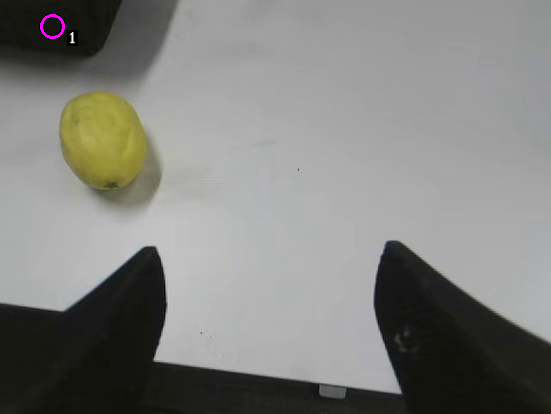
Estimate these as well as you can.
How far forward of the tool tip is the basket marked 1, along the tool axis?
33.1 centimetres
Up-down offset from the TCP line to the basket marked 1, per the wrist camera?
4.9 centimetres up
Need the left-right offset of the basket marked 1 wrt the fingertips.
20.0 centimetres to the left
